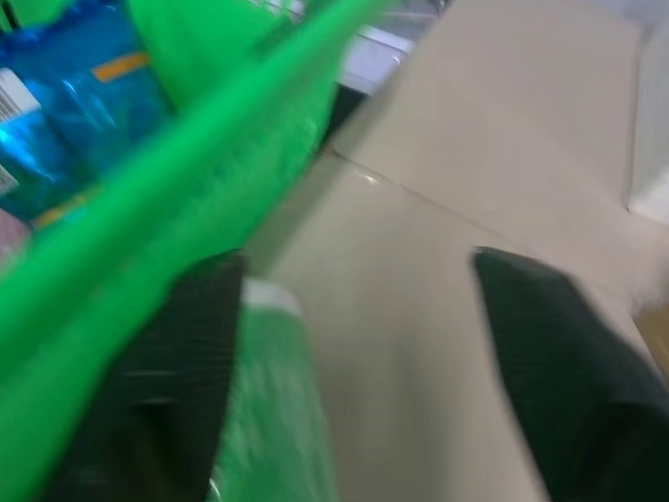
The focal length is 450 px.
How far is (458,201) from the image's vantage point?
245mm

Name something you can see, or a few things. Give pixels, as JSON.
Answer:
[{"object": "blue packet", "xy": [46, 119]}]

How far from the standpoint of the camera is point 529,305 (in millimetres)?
77

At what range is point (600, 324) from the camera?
0.234ft

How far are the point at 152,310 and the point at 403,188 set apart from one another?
0.587 ft

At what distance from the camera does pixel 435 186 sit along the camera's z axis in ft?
0.82

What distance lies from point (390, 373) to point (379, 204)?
0.314ft

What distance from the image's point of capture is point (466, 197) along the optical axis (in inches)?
9.76

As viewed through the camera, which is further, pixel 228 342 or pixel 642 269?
pixel 642 269

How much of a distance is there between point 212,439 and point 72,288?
34 millimetres

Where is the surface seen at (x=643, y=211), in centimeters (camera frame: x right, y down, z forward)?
(17.7, -2.3, 25.9)

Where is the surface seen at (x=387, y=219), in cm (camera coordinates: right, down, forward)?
(2.7, -1.6, 23.0)

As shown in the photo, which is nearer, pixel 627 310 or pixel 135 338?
pixel 135 338

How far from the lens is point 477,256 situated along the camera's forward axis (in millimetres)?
101

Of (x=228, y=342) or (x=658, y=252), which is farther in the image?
(x=658, y=252)

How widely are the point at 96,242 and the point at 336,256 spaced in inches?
5.62

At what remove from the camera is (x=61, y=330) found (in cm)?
7.8

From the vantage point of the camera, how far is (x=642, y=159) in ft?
0.94
